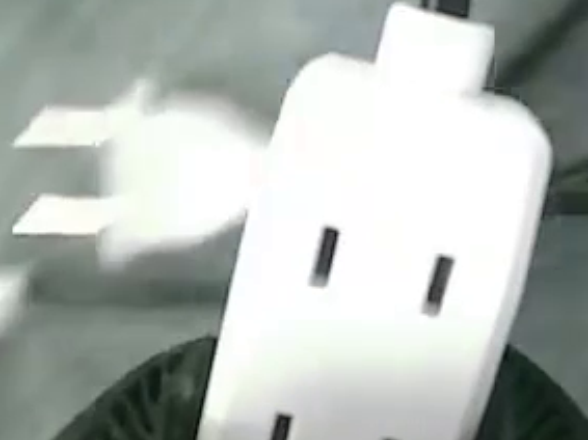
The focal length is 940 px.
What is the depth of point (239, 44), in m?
0.15
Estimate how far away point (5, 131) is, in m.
0.17
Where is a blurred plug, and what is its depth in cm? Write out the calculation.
Location: (144, 171)
Endpoints: (113, 264), (155, 82)
Apparent span = √((155 − 113)² + (264 − 82)²) = 187 px
Actual span ≈ 3.2 cm
Depth = focal length × actual span ÷ apparent span = 940 × 3.2 ÷ 187 = 16.1 cm
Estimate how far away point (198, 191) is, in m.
0.16
